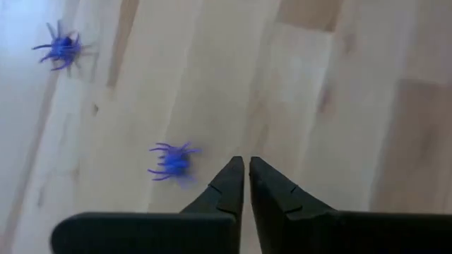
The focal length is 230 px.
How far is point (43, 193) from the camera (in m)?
0.157
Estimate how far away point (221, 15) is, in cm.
15.3
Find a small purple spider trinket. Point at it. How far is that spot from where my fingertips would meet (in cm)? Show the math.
Where the fingertips would meet: pixel (248, 168), depth ≈ 11.0 cm
Small purple spider trinket: pixel (174, 157), depth ≈ 15.1 cm
Forward = object depth − fingertip depth = 15.1 − 11.0 = 4.1 cm
Right of the fingertips ≈ -4.5 cm
Down from the fingertips ≈ 0.0 cm
Total distance = √(forward² + right² + down²) = √(4.1² + (-4.5)² + 0.0²) = 6.1 cm
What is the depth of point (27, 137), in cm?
16.0
